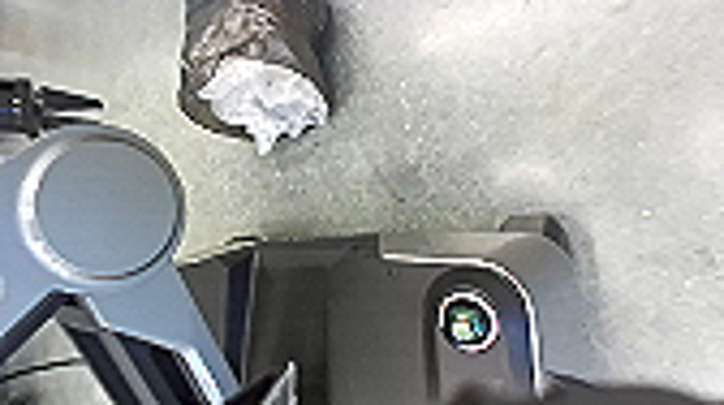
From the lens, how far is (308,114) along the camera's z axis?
2.485 ft

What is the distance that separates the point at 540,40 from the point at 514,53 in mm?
38

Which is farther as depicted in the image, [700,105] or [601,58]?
[601,58]

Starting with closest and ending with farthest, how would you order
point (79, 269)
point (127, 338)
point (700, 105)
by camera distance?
point (79, 269) → point (127, 338) → point (700, 105)

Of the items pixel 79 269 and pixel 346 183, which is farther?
pixel 346 183

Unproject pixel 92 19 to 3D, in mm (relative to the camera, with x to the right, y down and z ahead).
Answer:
(-912, -624, 1320)

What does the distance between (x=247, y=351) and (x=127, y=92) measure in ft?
3.351

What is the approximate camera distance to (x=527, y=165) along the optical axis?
0.584 metres

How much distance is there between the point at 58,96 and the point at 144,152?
0.339m

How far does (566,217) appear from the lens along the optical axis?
0.556 m

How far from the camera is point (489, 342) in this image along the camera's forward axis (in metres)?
0.339

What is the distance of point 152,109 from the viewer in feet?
3.738

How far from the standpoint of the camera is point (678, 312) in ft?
1.598

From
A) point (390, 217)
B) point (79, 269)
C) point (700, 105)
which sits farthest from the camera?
point (390, 217)

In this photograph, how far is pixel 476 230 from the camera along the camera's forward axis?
0.632 m

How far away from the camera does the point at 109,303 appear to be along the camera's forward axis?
0.978 feet

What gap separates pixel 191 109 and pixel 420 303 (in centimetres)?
56.6

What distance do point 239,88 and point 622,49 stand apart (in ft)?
1.899

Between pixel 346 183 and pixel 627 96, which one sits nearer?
pixel 627 96

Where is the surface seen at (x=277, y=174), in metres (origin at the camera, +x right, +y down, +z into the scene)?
(-0.186, -0.063, 0.870)

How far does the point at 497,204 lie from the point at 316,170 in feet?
1.215

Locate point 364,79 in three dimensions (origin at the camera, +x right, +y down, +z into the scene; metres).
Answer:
(0.006, -0.231, 0.732)

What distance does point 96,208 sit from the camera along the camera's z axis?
290 mm
